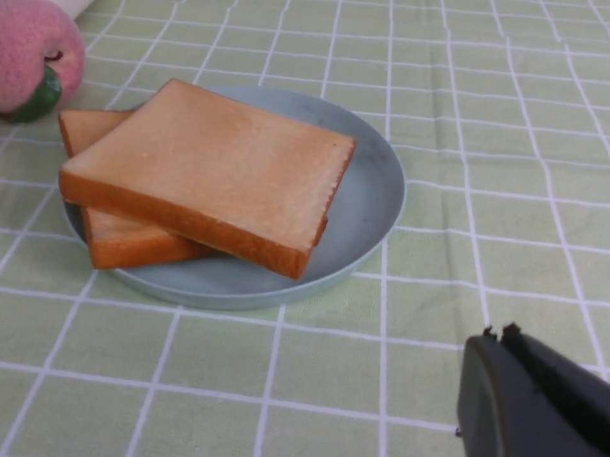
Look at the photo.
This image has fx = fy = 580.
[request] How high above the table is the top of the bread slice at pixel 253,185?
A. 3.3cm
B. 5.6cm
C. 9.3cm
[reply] B
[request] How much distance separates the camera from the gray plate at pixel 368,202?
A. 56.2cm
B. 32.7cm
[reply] B
